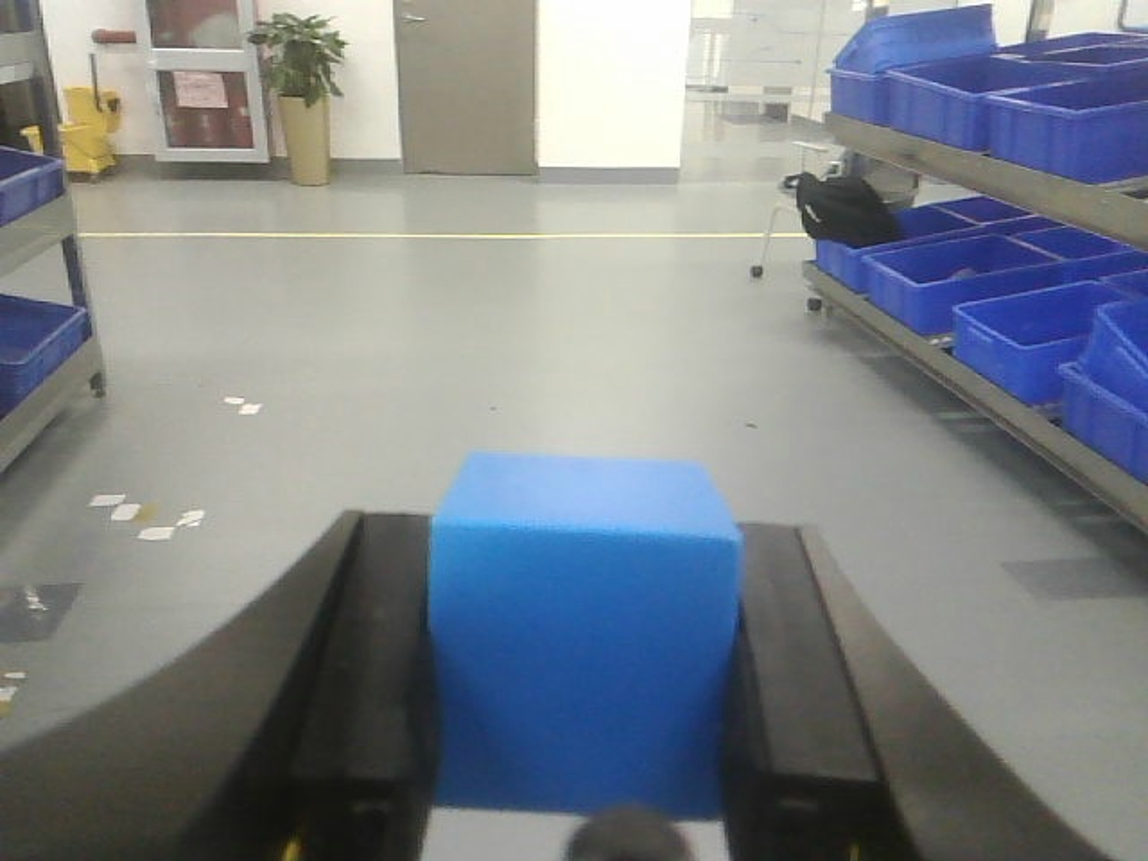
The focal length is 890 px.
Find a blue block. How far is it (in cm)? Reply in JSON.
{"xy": [587, 573], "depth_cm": 9.4}
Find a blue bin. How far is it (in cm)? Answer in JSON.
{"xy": [919, 286], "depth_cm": 247.9}
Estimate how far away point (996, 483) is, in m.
2.122
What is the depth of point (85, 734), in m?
0.072
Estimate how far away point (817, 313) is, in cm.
328.6
